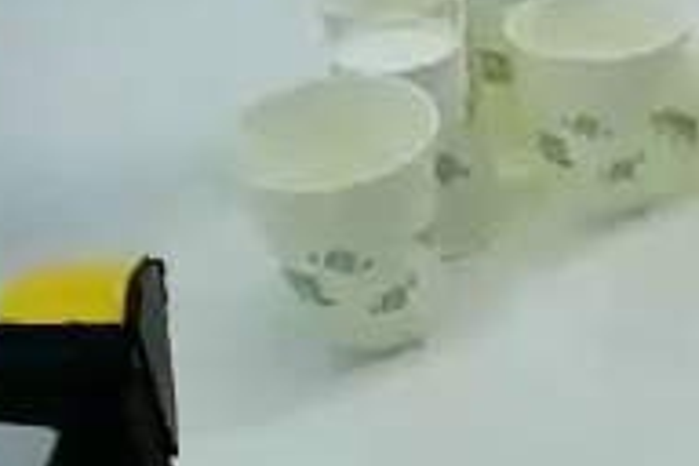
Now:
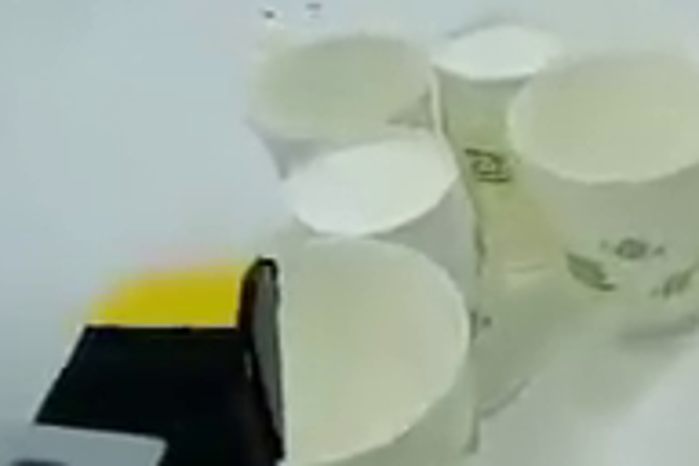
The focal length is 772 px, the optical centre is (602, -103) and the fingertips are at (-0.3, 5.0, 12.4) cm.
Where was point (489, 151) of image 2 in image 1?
[496, 51]
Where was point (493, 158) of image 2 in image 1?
[498, 58]
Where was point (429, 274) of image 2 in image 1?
[416, 94]
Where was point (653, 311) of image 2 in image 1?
[605, 196]
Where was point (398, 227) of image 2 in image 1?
[406, 70]
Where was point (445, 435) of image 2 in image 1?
[406, 211]
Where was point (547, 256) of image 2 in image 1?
[530, 148]
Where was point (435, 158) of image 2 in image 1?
[448, 34]
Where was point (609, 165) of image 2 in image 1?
[574, 46]
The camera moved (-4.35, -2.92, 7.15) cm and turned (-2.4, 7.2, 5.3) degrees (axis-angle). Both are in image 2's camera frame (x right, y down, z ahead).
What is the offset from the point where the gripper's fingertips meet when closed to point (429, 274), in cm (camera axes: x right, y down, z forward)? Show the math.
In image 1: (416, 94)
Lens distortion: too large to triangulate
Estimated depth ≈ 17.2 cm
Right of the camera ≈ -4.3 cm
Down from the camera ≈ 9.4 cm
Offset = (right, down, depth) - fingertips = (-4.3, 9.4, 17.2) - (-0.3, 5.0, 12.4) = (-4.0, 4.4, 4.8) cm
Between the fingers? no
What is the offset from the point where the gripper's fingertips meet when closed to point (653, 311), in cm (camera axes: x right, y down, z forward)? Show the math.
In image 1: (605, 196)
Lens distortion: too large to triangulate
Estimated depth ≈ 23.1 cm
Right of the camera ≈ 1.7 cm
Down from the camera ≈ 13.8 cm
Offset = (right, down, depth) - fingertips = (1.7, 13.8, 23.1) - (-0.3, 5.0, 12.4) = (2.0, 8.8, 10.7) cm
Between the fingers? no
